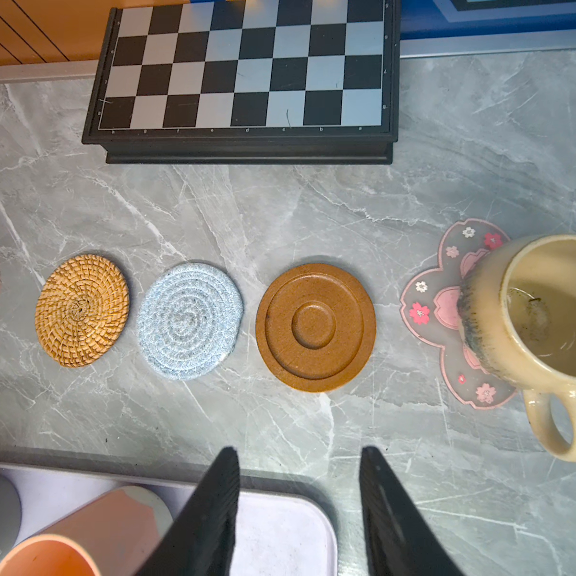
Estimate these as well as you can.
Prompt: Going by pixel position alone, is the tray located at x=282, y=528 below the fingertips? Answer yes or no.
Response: yes

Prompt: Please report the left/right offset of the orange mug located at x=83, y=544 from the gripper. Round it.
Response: left 13 cm

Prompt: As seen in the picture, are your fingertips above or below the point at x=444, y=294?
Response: below

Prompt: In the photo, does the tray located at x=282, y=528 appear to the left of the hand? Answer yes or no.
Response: yes

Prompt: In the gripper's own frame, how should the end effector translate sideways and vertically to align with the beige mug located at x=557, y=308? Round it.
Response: right 21 cm, down 5 cm

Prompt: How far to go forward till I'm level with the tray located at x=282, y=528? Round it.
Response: 9 cm

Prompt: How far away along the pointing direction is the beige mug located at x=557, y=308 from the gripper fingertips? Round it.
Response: 16 cm

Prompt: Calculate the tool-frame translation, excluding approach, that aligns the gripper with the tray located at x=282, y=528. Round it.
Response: left 1 cm, down 21 cm

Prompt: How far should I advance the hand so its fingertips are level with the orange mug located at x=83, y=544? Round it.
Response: 5 cm

